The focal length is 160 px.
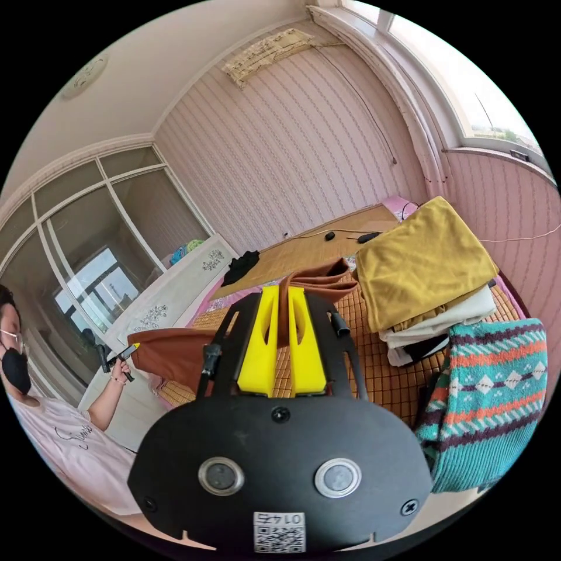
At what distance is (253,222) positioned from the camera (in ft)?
7.088

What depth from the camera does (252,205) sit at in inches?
78.74

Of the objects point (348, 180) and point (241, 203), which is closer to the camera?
point (348, 180)

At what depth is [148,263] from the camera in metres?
1.616

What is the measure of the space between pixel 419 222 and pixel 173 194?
110.20 inches

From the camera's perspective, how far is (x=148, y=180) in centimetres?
160.4

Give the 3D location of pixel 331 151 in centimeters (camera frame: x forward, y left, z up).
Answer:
(134.1, -56.1, 140.5)

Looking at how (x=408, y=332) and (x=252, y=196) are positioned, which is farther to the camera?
(x=252, y=196)

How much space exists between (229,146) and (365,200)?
1749mm

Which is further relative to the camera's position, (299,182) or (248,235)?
(248,235)

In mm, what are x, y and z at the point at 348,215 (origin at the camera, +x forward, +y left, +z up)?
(1625, -775, 767)

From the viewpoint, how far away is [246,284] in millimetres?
1588

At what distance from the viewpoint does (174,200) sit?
1.962 metres

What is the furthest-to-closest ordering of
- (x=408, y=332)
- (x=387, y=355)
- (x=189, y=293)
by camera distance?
(x=189, y=293)
(x=387, y=355)
(x=408, y=332)

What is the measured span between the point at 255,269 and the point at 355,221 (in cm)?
117.4

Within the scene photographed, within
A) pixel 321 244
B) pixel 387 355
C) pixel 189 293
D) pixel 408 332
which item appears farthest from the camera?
pixel 189 293

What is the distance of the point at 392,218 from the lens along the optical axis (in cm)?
107.4

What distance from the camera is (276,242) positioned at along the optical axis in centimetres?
226.2

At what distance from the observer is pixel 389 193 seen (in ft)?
4.650

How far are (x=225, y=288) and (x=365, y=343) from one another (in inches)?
64.18

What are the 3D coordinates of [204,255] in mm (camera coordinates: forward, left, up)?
(2104, 1025, 409)

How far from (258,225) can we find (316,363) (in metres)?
2.283

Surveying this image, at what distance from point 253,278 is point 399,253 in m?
1.428
